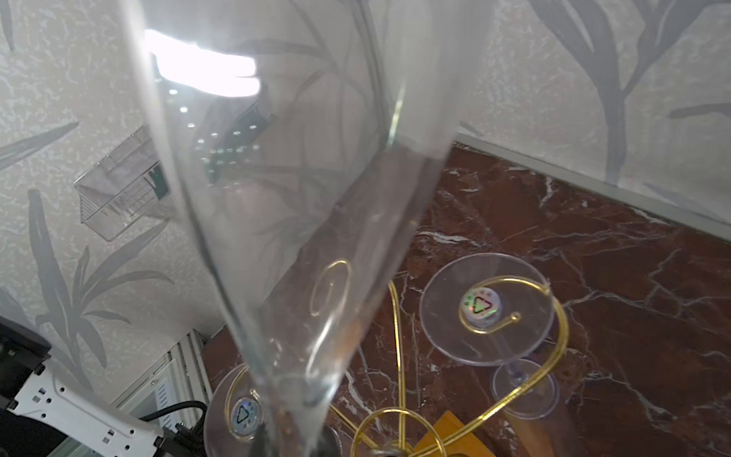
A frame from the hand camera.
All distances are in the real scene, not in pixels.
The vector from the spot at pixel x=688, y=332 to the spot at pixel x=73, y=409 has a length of 76.0 centimeters.
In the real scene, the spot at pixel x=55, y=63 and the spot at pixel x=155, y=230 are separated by 31.6 centimeters, point to point.
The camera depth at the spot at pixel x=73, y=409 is 41.7 centimeters.
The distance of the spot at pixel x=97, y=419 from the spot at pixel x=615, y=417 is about 63.6 centimeters.
